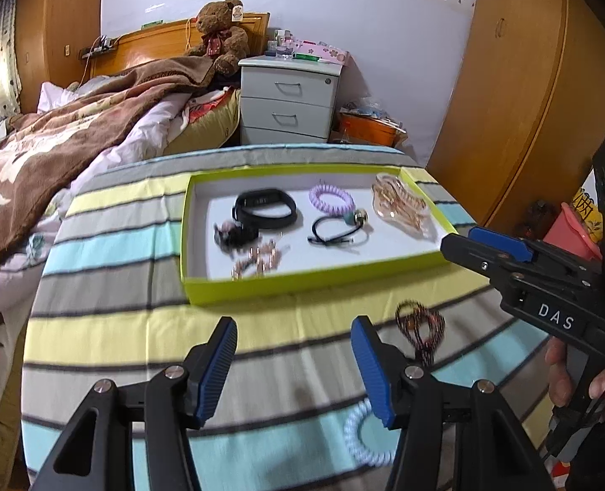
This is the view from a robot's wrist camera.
camera range to point (x=195, y=86): 79.7 centimeters
est. distance point (x=112, y=369) to point (x=185, y=176): 25.5 centimeters
point (x=112, y=369) depth: 13.7 centimeters
closer to viewer point (x=357, y=344) vs point (x=387, y=309): Point (x=357, y=344)
camera-nearest of point (x=302, y=393) and point (x=185, y=176): Point (x=302, y=393)
point (x=257, y=445) camera depth: 12.6 centimeters
